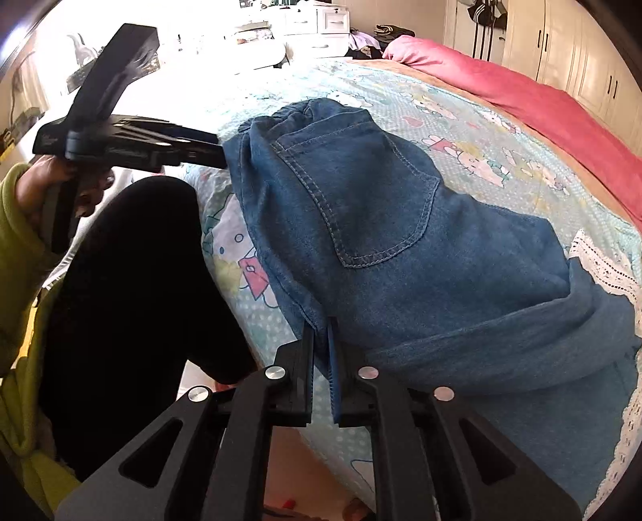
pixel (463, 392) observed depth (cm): 10
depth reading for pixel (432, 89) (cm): 44
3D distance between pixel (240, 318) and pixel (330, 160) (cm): 12
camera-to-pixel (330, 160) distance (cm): 15
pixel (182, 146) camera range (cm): 14
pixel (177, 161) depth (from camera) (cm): 14
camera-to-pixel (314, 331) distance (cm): 11
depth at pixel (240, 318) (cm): 17
